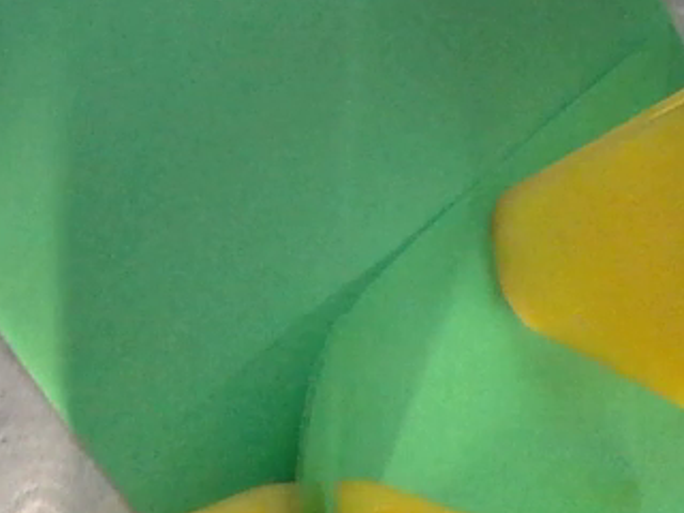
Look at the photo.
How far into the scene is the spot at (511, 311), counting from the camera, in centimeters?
roughly 11 cm
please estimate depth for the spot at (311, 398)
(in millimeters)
roughly 97 mm
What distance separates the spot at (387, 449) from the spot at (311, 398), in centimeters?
roughly 1 cm
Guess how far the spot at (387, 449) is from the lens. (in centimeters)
roughly 10 cm
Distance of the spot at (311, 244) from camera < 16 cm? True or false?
true
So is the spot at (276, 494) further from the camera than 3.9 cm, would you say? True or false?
true
